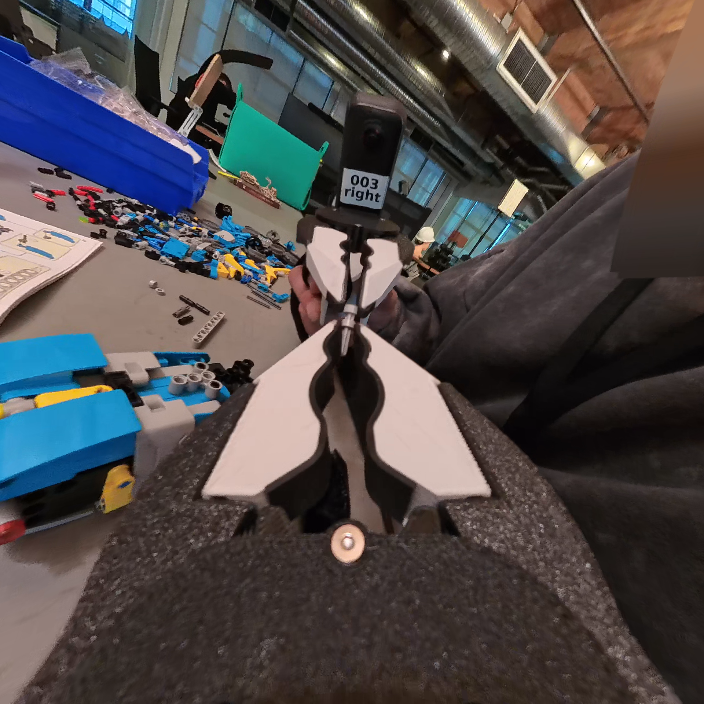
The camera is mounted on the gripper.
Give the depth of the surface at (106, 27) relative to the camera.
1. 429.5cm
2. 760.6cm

1

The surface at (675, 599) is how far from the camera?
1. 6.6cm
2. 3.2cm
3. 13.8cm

3

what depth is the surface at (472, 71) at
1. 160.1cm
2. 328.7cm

2

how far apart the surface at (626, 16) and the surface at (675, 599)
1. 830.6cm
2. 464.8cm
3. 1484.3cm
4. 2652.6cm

2

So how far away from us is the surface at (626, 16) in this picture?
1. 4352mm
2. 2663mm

2

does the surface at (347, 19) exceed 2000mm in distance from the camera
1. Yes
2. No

1

